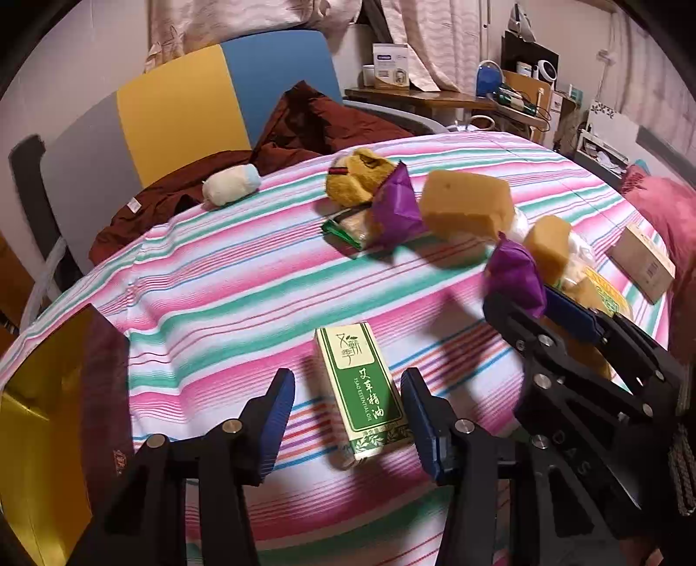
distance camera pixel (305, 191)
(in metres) Approx. 0.31 metres.
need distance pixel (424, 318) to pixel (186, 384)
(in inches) Approx. 7 inches.
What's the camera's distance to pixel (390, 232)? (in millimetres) Approx. 211 millimetres.
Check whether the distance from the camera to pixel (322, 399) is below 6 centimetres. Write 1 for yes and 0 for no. 0
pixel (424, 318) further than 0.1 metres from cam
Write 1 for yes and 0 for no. 1
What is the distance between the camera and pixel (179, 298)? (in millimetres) Approx. 207 millimetres.
